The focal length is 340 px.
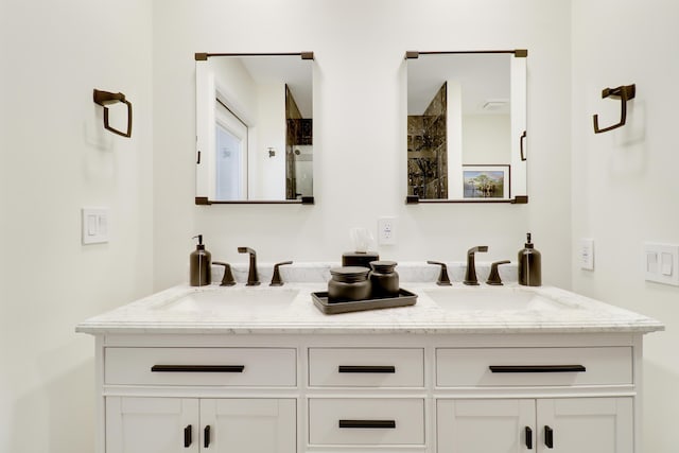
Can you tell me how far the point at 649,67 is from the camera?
3.77 feet

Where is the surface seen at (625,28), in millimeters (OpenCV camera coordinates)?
(1063, -738, 1261)

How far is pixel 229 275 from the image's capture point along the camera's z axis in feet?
4.99

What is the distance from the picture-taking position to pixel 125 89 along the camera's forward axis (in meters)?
1.42

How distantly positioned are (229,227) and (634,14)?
1806 millimetres

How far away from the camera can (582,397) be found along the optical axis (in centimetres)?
99

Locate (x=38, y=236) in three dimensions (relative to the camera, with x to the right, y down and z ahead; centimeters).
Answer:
(-91, 3, 103)

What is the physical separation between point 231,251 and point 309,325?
79cm

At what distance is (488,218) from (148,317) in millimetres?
1444

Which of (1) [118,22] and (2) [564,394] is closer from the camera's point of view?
(2) [564,394]

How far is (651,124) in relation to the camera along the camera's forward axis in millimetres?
1144

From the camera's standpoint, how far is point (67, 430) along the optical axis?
113cm

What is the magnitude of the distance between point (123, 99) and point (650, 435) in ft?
7.36

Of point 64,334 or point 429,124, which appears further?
point 429,124

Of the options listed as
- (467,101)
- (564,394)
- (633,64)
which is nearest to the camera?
(564,394)

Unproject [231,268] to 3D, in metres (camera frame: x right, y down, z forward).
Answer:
(-0.50, 0.20, 1.56)

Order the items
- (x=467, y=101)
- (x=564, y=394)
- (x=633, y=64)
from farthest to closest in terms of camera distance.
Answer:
(x=467, y=101) → (x=633, y=64) → (x=564, y=394)

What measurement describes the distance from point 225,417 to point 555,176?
1670 mm

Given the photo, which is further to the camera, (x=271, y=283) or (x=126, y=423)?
(x=271, y=283)

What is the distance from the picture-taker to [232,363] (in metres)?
1.00

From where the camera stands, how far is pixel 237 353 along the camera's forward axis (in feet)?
3.29

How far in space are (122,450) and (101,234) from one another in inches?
28.8

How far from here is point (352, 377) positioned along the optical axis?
100cm
